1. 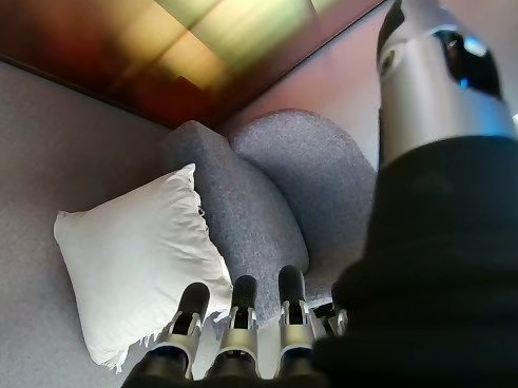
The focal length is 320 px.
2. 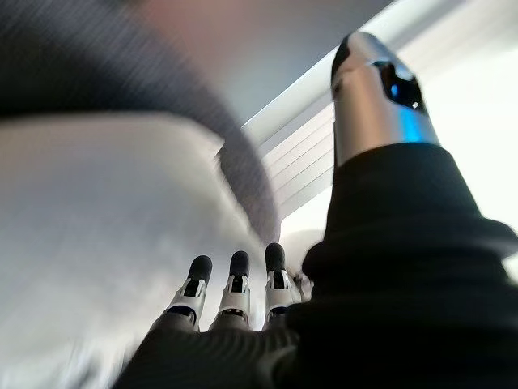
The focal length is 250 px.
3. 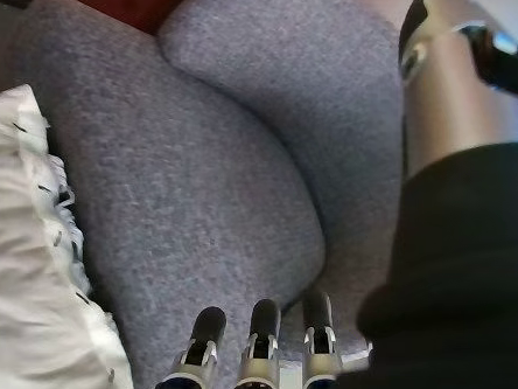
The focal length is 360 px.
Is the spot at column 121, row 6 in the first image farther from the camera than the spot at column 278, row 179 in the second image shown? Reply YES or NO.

NO

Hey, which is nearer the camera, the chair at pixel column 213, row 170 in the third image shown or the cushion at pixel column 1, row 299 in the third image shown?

the cushion

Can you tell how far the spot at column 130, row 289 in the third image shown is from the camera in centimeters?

42.5 cm

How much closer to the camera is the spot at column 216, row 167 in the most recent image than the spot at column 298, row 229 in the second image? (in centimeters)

114.6 cm

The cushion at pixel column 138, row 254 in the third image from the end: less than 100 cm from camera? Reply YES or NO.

YES

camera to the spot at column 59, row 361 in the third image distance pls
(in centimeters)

35.2 cm

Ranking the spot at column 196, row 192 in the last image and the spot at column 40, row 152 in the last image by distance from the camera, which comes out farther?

the spot at column 196, row 192 in the last image

